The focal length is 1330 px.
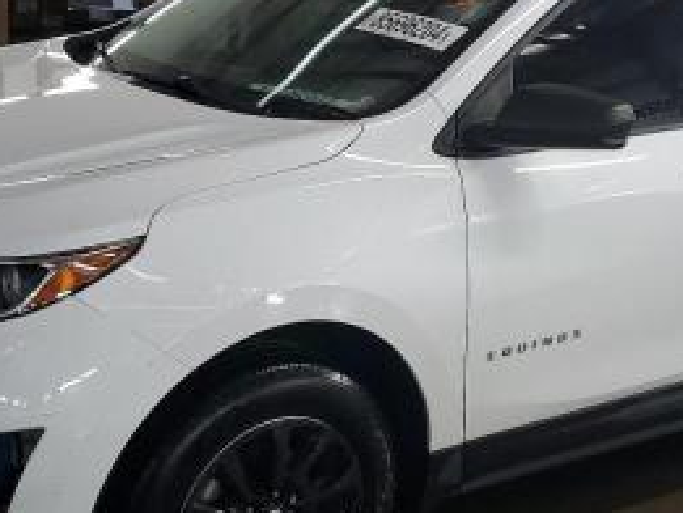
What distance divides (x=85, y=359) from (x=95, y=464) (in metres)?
0.19

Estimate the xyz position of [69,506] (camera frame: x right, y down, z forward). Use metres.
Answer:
(-0.48, 0.44, 2.33)

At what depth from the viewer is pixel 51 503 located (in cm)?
231

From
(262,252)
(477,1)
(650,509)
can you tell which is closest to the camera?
(262,252)

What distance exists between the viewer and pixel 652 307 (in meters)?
3.13

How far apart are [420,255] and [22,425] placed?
33.6 inches

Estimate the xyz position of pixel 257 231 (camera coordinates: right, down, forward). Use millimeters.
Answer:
(-155, -46, 2462)

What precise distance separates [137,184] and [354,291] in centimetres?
47

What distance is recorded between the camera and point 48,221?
2309 millimetres

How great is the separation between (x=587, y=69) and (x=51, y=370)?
145 cm

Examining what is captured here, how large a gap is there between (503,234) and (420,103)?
1.07 feet

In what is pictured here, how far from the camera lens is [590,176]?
294cm

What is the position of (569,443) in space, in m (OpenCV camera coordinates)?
(0.54, 0.44, 3.11)

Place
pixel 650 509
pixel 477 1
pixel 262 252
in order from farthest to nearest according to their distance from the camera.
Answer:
pixel 650 509 > pixel 477 1 > pixel 262 252

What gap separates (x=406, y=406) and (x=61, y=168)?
34.8 inches

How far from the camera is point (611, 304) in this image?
3.04m

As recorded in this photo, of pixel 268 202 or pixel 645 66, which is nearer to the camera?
pixel 268 202

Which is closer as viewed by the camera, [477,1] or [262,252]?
[262,252]

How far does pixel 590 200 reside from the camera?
293 cm

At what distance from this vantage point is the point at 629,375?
10.4 feet

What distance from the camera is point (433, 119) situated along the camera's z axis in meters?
2.73

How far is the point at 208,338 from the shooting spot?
2.40 m
